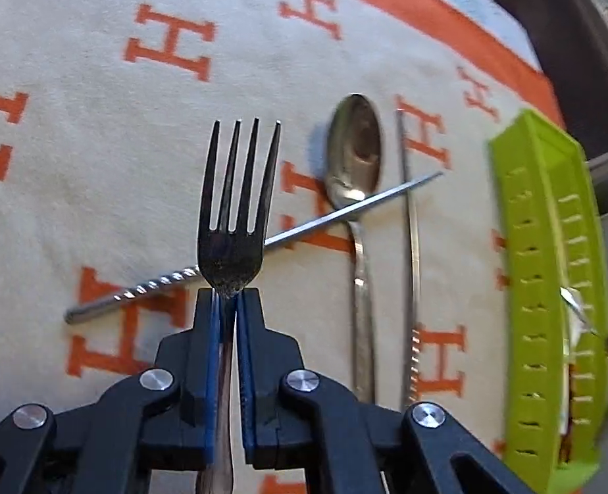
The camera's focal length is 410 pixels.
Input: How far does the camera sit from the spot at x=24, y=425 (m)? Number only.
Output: 0.059
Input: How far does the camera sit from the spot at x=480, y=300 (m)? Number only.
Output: 0.265
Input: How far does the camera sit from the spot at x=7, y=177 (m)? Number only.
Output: 0.139
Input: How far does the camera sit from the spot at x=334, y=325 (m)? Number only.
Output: 0.203
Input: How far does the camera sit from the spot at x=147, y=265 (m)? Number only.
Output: 0.164
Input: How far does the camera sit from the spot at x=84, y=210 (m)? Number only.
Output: 0.154
